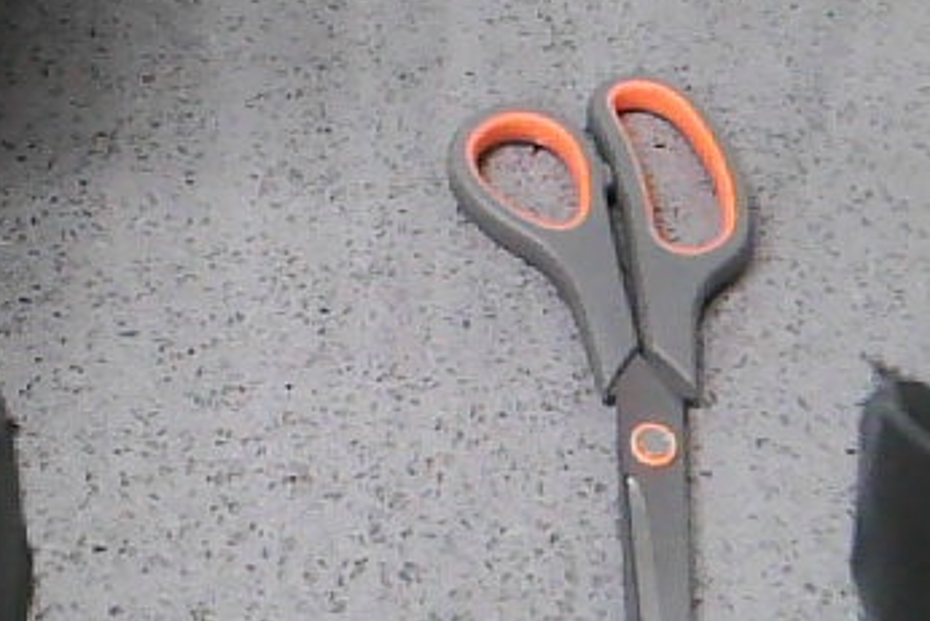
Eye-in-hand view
(1) Looking at the image, is the scissors at column 632, row 315 situated on the gripper's left or right?
Solution: Right, as far as I can tell.
(2) How far away does the scissors at column 632, row 315 sit from the point where this was shot?
Solution: The scissors at column 632, row 315 sits about 31.6 centimeters away.
